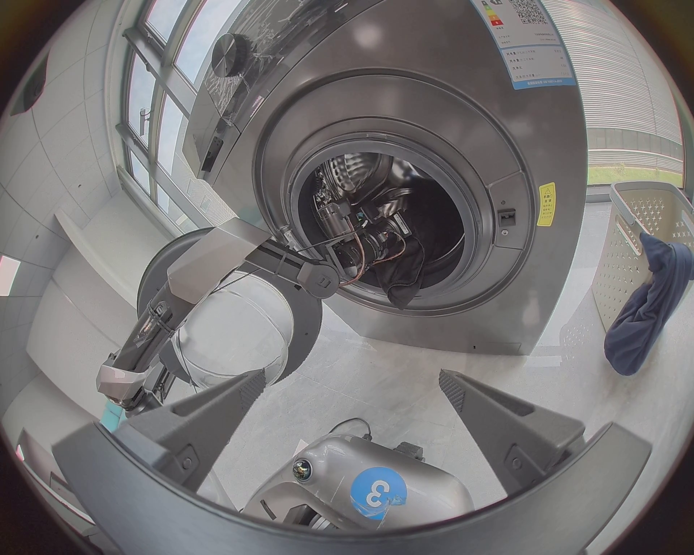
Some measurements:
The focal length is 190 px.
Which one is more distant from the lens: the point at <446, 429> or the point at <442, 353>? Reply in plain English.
That would be the point at <442, 353>.
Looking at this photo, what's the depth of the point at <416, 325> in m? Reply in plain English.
The camera is 0.463 metres from the point at <416, 325>.
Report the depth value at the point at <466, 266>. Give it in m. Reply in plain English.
Roughly 0.256 metres from the viewpoint.
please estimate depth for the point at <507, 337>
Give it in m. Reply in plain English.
It's 0.340 metres away.
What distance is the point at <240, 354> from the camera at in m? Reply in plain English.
Its depth is about 0.399 metres.
